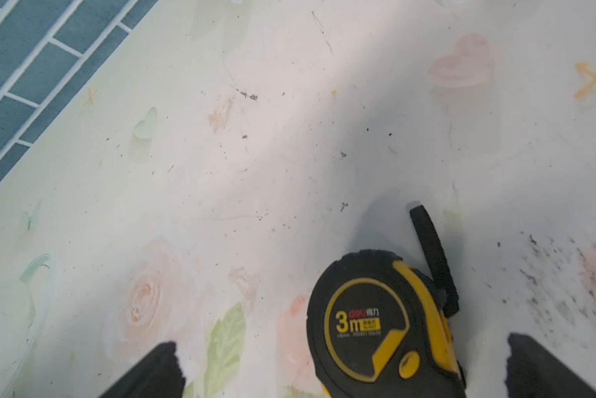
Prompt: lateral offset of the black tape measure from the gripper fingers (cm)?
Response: 1.8 cm right

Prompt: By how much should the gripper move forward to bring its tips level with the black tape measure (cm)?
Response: 4.1 cm

